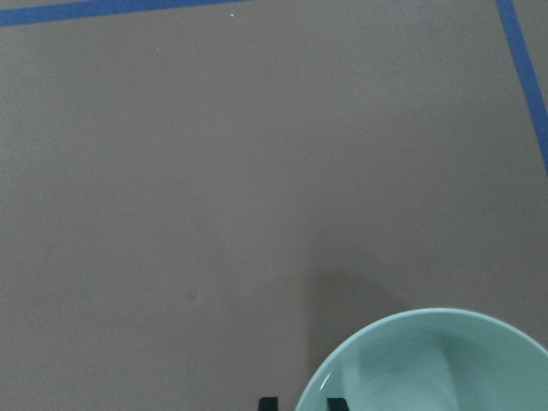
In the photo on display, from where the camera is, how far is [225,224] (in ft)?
0.657

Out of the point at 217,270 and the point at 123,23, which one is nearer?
the point at 217,270

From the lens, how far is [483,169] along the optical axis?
0.214 m

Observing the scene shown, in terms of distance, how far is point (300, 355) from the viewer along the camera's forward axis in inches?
7.52

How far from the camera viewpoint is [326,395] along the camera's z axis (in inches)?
7.25

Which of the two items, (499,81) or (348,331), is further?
(499,81)

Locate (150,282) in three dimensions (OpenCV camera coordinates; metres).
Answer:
(-0.060, 0.036, 0.193)

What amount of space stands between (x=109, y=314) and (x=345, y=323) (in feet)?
0.373

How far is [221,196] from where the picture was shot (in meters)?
0.203

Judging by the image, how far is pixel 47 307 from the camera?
0.188 metres

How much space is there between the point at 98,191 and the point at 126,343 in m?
0.076

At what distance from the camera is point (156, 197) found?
0.201m

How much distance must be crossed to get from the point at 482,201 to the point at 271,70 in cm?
13.3

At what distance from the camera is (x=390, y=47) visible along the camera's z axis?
224mm

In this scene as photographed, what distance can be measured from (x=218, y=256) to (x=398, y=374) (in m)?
0.103

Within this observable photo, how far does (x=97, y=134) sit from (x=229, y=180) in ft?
0.237

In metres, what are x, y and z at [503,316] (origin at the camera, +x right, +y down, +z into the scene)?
(0.116, 0.055, 0.201)

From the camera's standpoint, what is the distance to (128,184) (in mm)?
201

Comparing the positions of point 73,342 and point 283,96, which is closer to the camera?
point 73,342

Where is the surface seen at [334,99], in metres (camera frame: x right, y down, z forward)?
(0.032, -0.059, 0.216)

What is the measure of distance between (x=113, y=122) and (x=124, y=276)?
0.261ft
